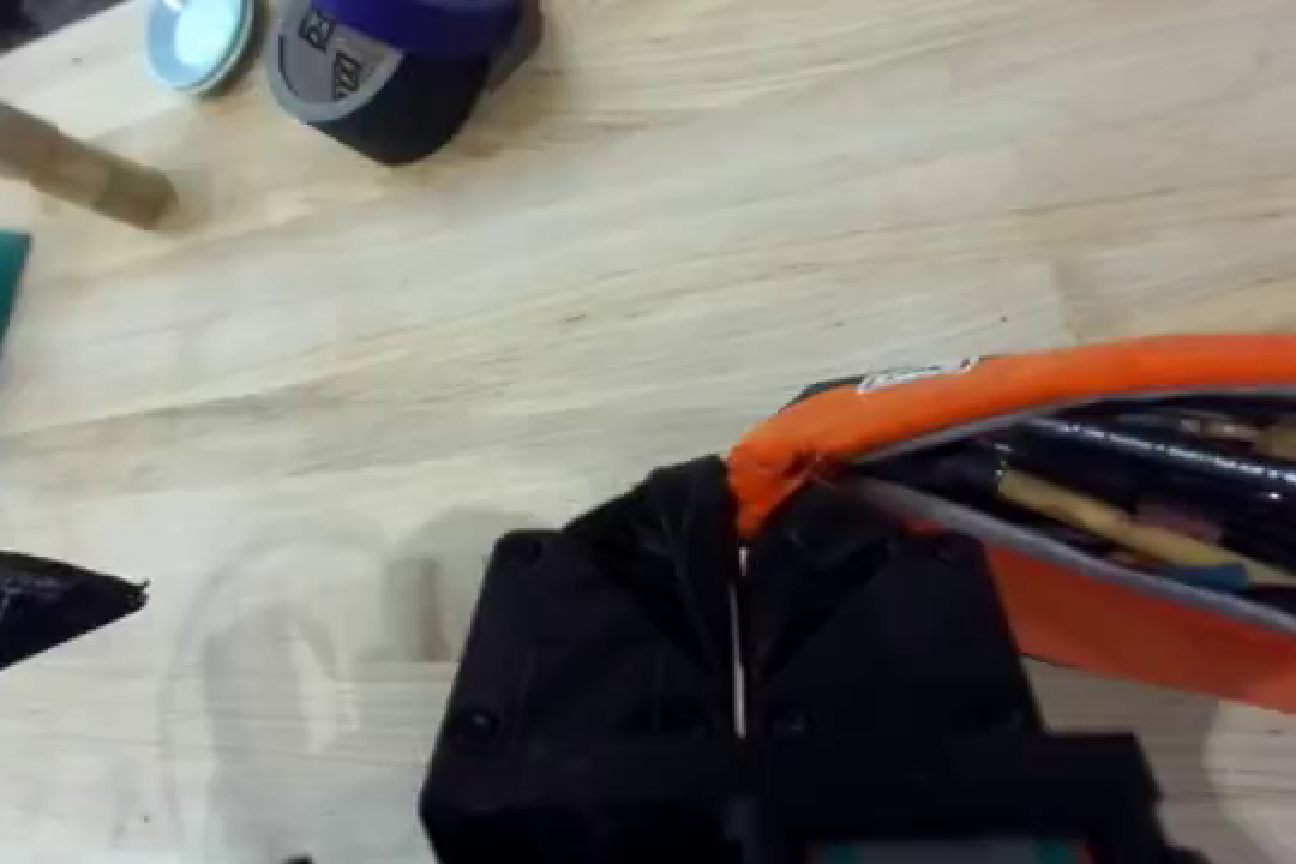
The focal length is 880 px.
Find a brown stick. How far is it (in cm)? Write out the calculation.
Pixel: (63, 164)
Opposite edges: (49, 195), (72, 137)
Apparent size = sqrt((72 - 49)**2 + (195 - 137)**2) = 62 px
Actual size ~ 3.4 cm
Distance from the camera = focal length * actual size / apparent size = 880 * 3.4 / 62 = 48.3 cm
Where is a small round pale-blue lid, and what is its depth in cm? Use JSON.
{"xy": [205, 37], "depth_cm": 50.3}
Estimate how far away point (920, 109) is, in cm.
33.9
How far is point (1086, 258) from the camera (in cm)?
30.7
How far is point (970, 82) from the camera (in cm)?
33.3
